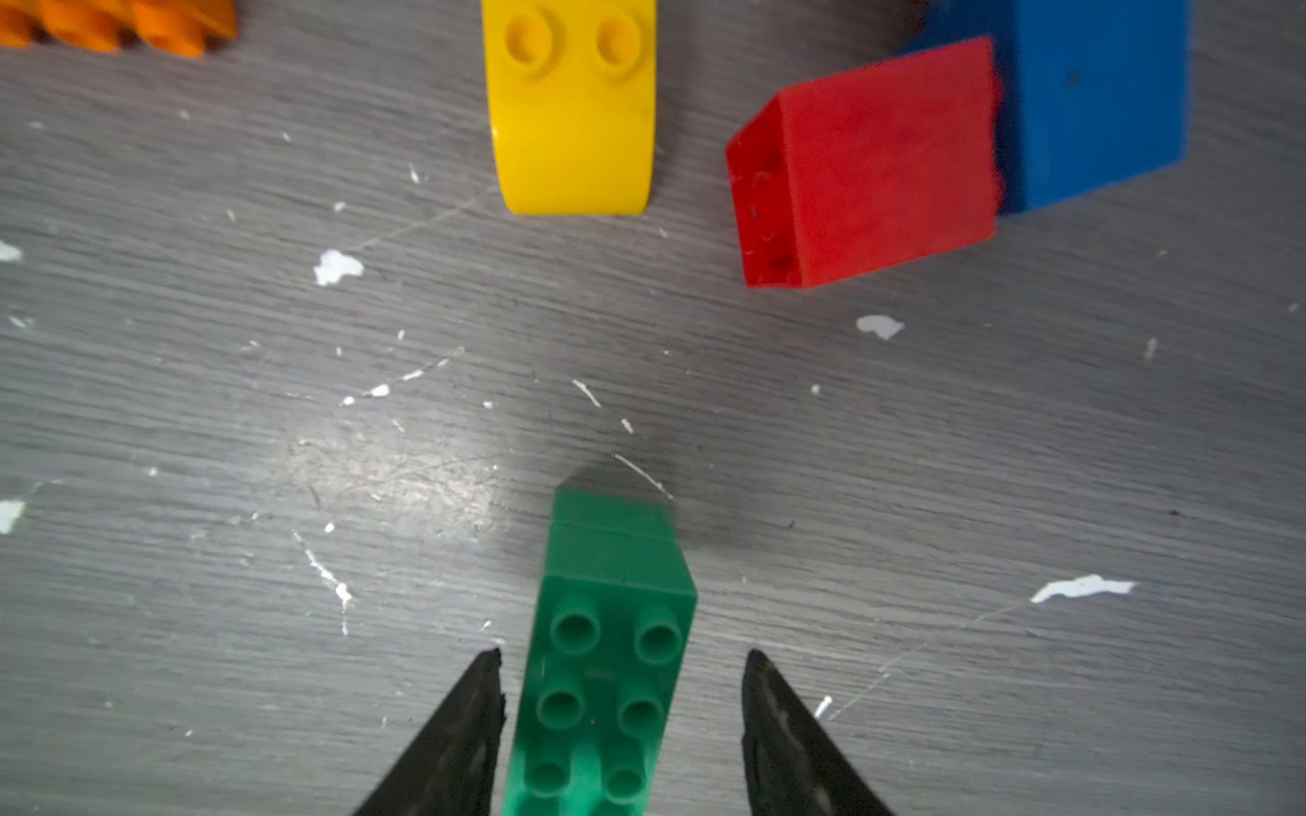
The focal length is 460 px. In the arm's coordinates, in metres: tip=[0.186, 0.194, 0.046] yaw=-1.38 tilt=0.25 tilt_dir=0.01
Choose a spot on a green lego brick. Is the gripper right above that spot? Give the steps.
Green lego brick: at (619, 596)
Going straight down, the gripper lands at: (632, 672)
Gap right in the image ≈ -0.002 m
Gap up in the image ≈ 0.017 m
Image right, in the arm's axes = (cos(yaw), sin(yaw)) = (cos(-1.38), sin(-1.38)) = (0.190, -0.982)
Image up, in the arm's axes = (-sin(yaw), cos(yaw)) = (0.982, 0.190)
Move = gap right × image right + gap up × image up = -0.002 × (0.190, -0.982) + 0.017 × (0.982, 0.190) = (0.016, 0.005) m
Goal = tip + move = (0.186, 0.194) + (0.016, 0.005) = (0.202, 0.199) m
Length of the move = √(0.016² + 0.005²) = 0.017 m
Lined up (within 0.02 m)? 0.017 < 0.02, so yes
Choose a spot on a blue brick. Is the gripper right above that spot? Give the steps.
Blue brick: at (1090, 58)
Going straight down, the gripper lands at: (632, 672)
Gap right in the image ≈ 0.079 m
Gap up in the image ≈ 0.109 m
Image right, in the arm's axes = (cos(yaw), sin(yaw)) = (cos(-1.38), sin(-1.38)) = (0.190, -0.982)
Image up, in the arm's axes = (-sin(yaw), cos(yaw)) = (0.982, 0.190)
Move = gap right × image right + gap up × image up = 0.079 × (0.190, -0.982) + 0.109 × (0.982, 0.190) = (0.122, -0.057) m
Goal = tip + move = (0.186, 0.194) + (0.122, -0.057) = (0.308, 0.137) m
Length of the move = √(0.122² + (-0.057)²) = 0.135 m
Lined up (within 0.02 m)? 0.135 ≥ 0.02, so no
